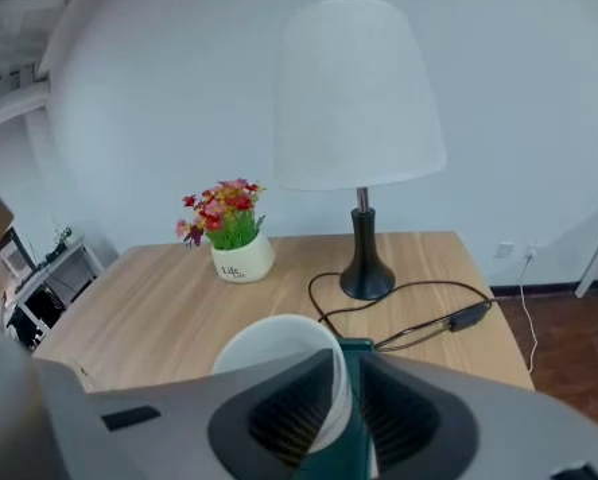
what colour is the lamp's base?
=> the lamp's base is black.
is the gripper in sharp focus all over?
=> no, the parts of it closest to the camera look blurry.
So how far away from us is the point at x=469, y=348 in this picture?
=> 17.6 cm
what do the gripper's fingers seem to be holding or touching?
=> looks like a white cup
I'd like the distance from the camera to the cup near x=266, y=348.
=> 13.4 cm
Is the point at x=521, y=328 more distant from the camera than 30 cm?
=> yes
Give me the range from the camera to the point at x=313, y=103.
=> 15.5 cm
